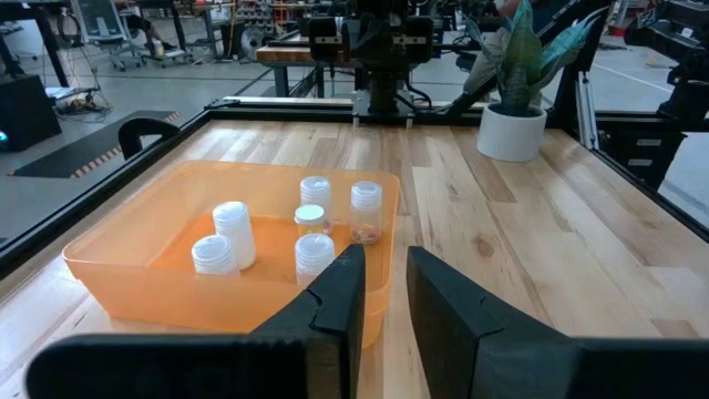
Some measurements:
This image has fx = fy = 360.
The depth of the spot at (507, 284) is 34.0 cm.
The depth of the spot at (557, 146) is 64.1 cm.
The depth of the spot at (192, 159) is 59.2 cm.
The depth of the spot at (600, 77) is 363.8 cm.
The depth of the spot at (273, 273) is 35.1 cm.
